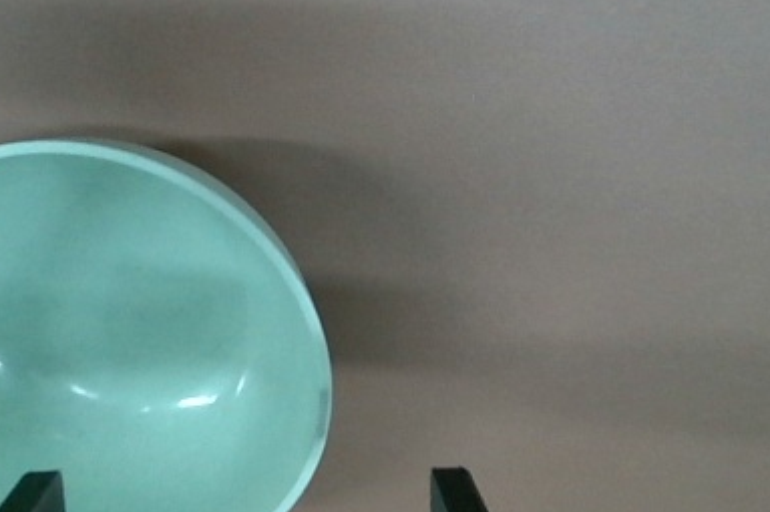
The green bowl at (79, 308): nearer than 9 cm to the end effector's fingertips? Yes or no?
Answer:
No
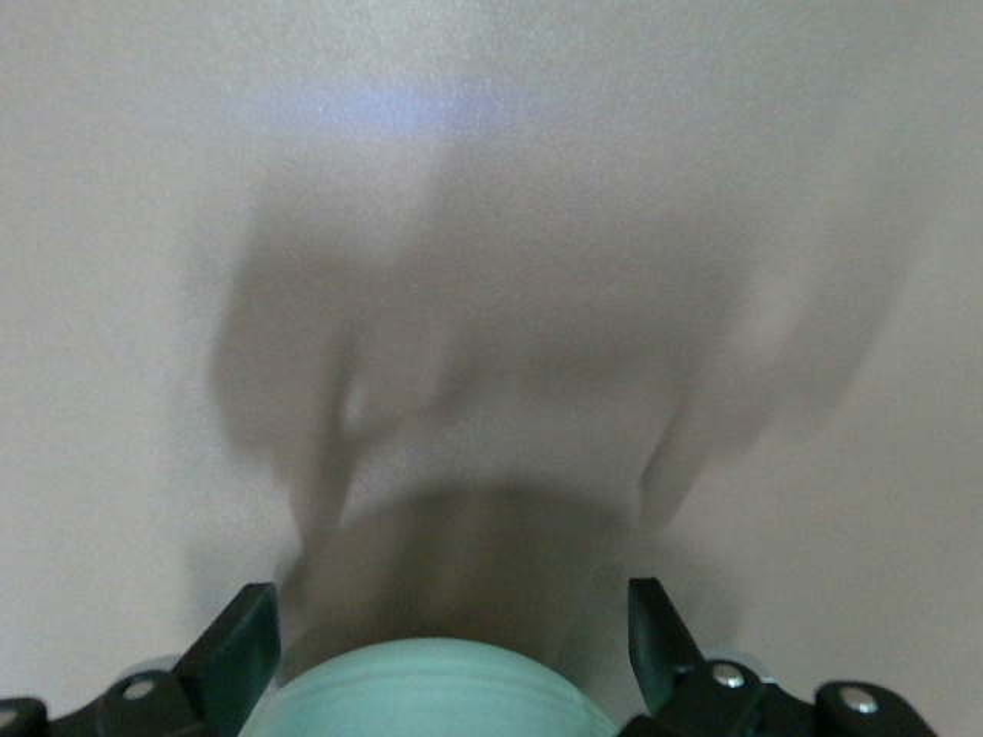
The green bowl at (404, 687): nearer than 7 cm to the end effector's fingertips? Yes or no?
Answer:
Yes
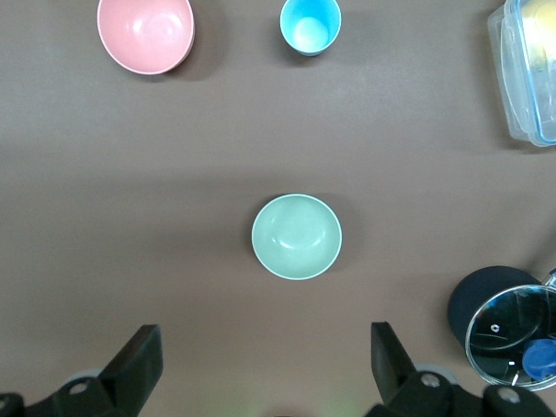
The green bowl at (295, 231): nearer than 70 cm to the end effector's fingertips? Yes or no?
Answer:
Yes
